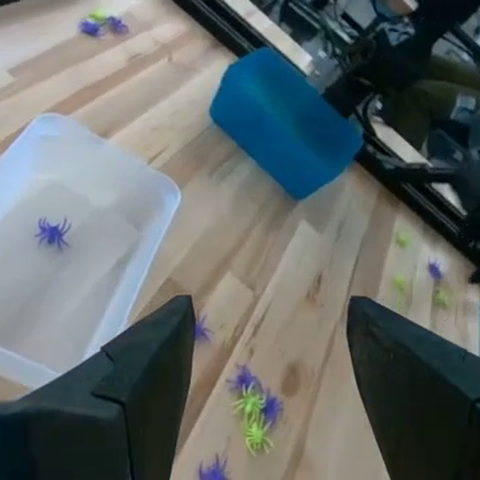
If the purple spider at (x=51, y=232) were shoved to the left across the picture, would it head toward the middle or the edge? The edge
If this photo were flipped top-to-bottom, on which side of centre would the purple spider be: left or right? Left
